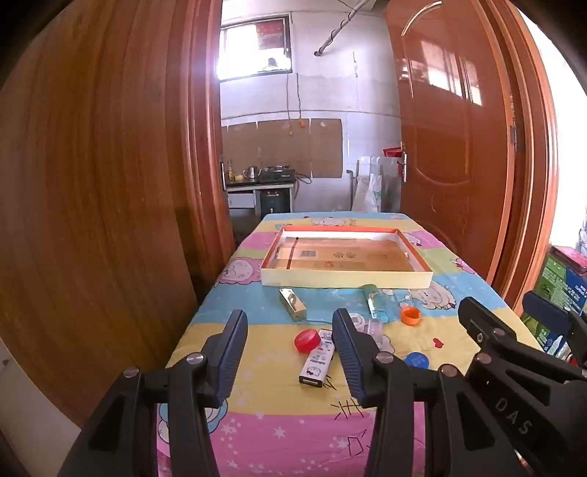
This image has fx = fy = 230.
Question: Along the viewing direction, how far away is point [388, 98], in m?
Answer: The camera is 1.871 m from point [388, 98].

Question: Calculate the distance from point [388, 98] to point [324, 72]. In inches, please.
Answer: ~30.0 in

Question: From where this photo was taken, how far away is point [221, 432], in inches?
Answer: Looks like 5.9 in.

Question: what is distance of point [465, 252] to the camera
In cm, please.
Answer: It's roughly 67.8 cm from the lens.

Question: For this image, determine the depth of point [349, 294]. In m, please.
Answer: About 0.347 m from the camera.

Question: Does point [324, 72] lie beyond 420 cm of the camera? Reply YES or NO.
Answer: NO

